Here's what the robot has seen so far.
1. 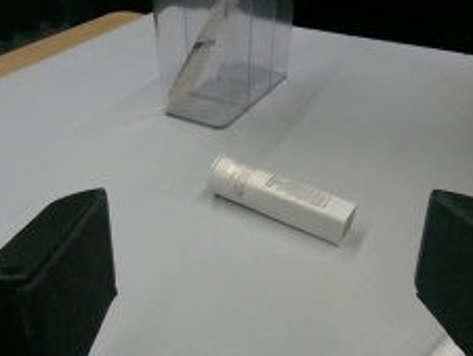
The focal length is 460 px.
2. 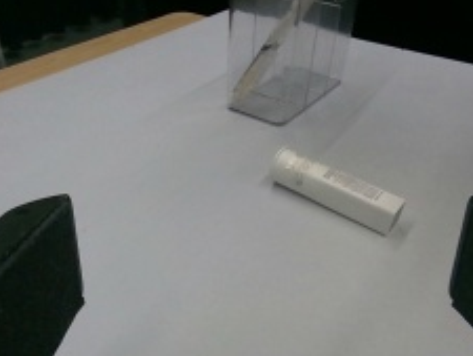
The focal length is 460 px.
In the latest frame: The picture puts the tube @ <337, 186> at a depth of 29.3 cm.
